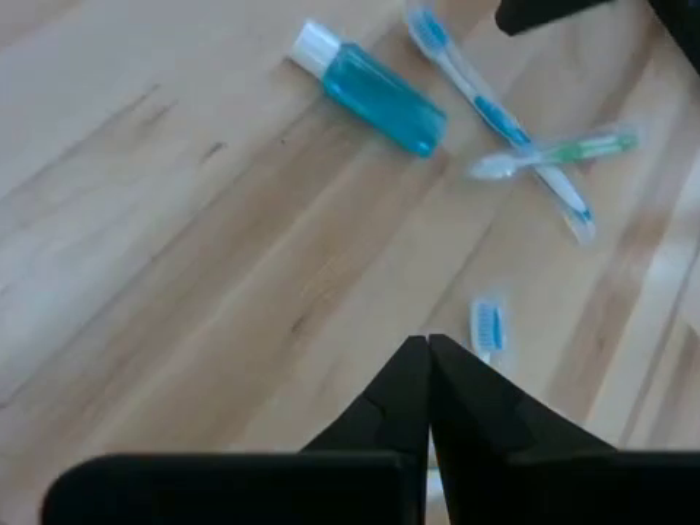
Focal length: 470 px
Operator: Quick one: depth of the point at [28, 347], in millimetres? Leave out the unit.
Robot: 185
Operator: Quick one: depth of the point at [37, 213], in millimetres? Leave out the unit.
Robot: 194
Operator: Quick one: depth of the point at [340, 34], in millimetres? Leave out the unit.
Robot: 266
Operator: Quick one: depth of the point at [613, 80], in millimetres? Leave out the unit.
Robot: 365
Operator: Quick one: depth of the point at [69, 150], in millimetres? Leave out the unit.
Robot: 203
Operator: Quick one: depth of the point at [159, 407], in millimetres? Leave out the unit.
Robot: 199
